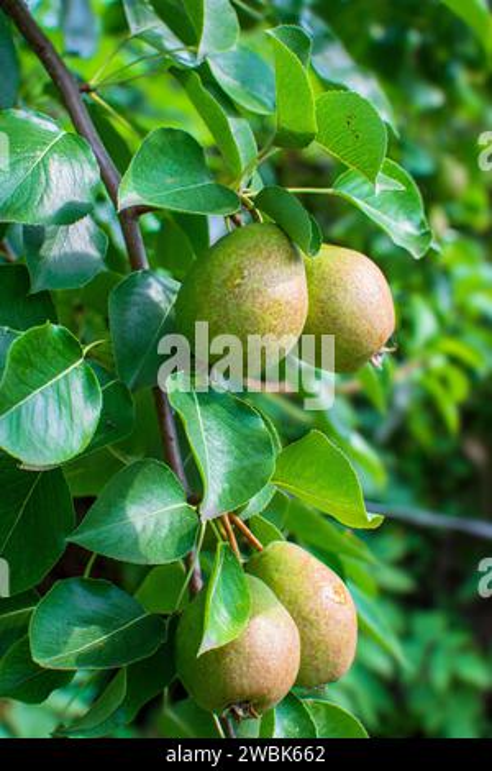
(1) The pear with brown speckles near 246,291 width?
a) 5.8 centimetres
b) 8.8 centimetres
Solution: a) 5.8 centimetres
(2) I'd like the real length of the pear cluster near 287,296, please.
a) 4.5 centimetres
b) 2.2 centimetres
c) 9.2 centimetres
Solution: c) 9.2 centimetres
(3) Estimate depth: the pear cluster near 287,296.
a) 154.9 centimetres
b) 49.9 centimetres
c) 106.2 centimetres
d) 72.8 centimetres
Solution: d) 72.8 centimetres
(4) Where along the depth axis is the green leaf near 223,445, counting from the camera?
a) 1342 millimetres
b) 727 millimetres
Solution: b) 727 millimetres
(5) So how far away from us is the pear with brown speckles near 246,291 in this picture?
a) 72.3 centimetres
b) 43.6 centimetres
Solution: a) 72.3 centimetres
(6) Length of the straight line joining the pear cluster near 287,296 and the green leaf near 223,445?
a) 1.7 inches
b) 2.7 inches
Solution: b) 2.7 inches
